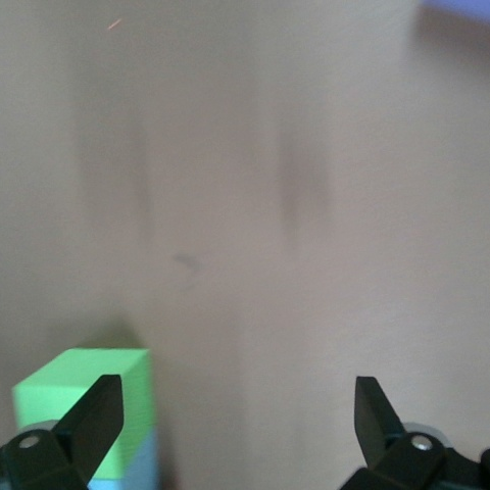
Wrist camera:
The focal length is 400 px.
From the camera's view, a person staring at the light blue block seen at x=143, y=472 hears 'look at the green block seen at x=48, y=393'. Which way do they turn, right or left? -> left
Which sideways error, right or left from the camera's view, does the light blue block seen at x=143, y=472 have when the gripper is the reference? -> left
If every pixel's x were replaced by width minus x, which side would the green block seen at x=48, y=393 land on, right or left? -> right
